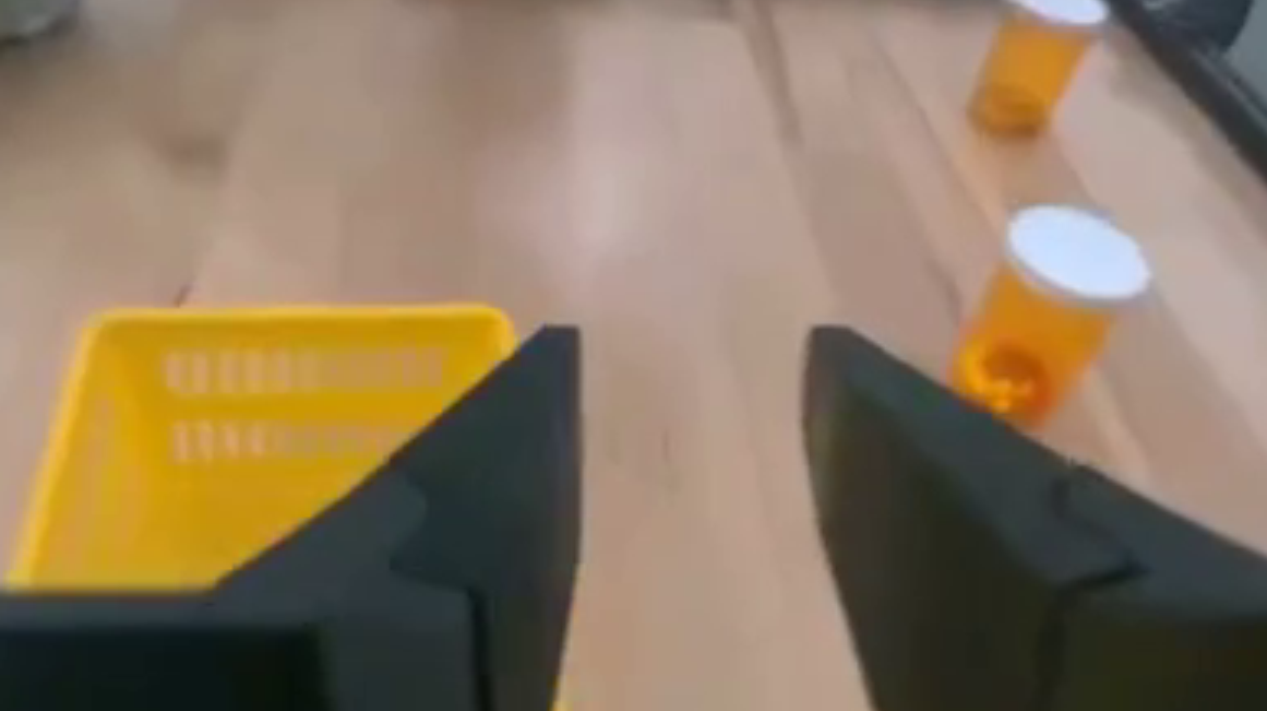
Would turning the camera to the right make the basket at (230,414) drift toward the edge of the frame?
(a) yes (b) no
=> (a) yes
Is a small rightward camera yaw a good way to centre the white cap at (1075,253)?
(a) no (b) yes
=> (b) yes
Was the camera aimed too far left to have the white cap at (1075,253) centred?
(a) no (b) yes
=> (b) yes
